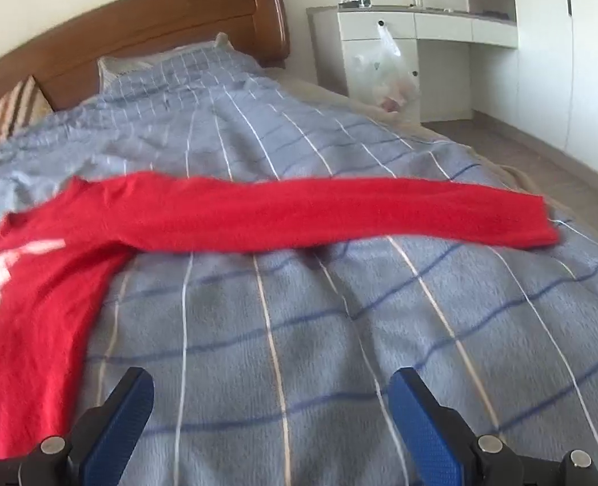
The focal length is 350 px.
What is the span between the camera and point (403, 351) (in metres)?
0.166

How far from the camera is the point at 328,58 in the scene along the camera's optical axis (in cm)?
167.3

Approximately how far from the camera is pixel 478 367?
0.138m

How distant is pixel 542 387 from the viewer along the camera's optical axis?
0.118 meters

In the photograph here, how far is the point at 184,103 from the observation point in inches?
36.25

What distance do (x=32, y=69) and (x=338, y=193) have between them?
2.006 meters

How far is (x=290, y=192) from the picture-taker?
29.1 cm

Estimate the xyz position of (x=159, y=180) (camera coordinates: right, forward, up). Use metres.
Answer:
(-0.158, 0.378, 0.075)

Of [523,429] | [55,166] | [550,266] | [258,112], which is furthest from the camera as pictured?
[55,166]

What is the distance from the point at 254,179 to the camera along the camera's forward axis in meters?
0.358

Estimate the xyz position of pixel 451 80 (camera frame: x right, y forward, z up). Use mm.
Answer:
(1081, 2124, 1156)

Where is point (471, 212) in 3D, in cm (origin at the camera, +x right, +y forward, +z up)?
(12.3, 23.0, 2.4)

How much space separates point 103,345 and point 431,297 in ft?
0.640

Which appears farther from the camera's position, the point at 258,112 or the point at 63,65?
the point at 63,65

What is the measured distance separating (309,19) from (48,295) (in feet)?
6.619

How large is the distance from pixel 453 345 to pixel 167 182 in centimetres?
32.9

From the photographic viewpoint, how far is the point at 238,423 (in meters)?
0.143

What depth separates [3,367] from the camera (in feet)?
0.535

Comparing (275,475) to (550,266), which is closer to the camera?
(275,475)

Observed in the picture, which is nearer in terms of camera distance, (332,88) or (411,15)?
(411,15)

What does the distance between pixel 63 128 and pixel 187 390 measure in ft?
4.224

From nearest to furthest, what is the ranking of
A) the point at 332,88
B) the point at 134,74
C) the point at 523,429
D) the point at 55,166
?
the point at 523,429 < the point at 55,166 < the point at 134,74 < the point at 332,88

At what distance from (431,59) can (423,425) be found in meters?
2.485
